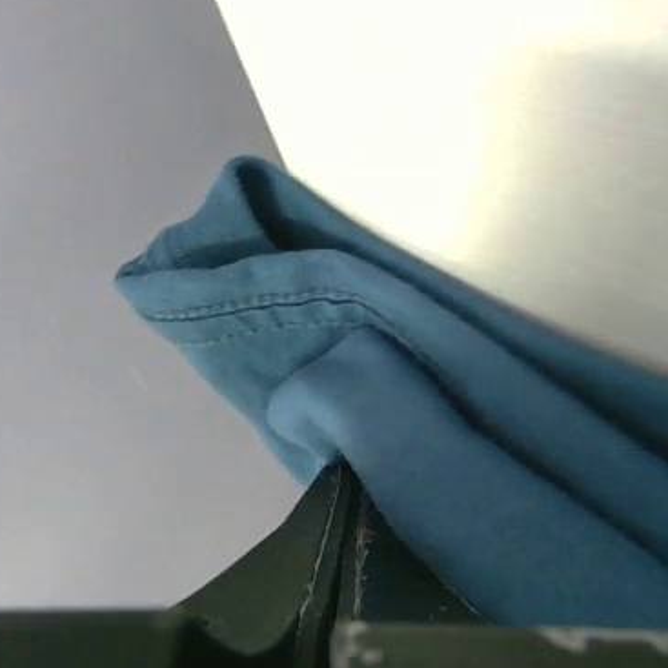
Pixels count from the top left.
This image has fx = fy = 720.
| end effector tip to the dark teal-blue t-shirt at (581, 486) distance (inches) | 2.2 |
